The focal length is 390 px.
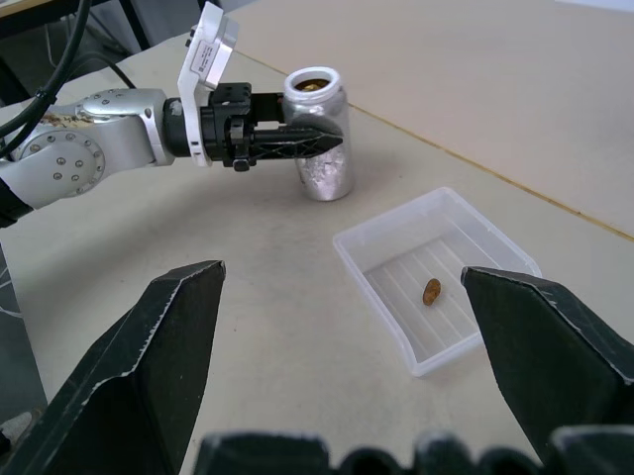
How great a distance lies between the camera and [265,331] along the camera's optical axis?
278mm

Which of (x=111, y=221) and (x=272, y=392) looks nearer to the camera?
(x=272, y=392)

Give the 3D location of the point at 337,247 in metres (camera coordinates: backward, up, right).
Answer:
(-0.290, -0.008, 0.018)

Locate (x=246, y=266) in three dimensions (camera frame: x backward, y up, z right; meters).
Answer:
(-0.319, -0.024, -0.055)

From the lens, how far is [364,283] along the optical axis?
27.6 cm

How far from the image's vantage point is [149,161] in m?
0.322

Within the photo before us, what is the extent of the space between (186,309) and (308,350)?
0.653 feet

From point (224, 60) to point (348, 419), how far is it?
0.255 meters

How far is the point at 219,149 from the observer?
1.000ft

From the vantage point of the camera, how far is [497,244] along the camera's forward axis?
27.9 cm

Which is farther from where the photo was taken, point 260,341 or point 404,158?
point 404,158

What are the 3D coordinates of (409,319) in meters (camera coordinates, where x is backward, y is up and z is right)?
(-0.266, -0.056, 0.065)

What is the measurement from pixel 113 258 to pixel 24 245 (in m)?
0.106

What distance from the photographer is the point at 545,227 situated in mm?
299

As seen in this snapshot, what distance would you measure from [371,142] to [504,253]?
0.610ft

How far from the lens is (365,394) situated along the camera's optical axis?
0.783ft

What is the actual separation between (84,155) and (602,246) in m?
0.383

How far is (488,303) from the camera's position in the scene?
0.091m

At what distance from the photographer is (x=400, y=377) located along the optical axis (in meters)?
0.242
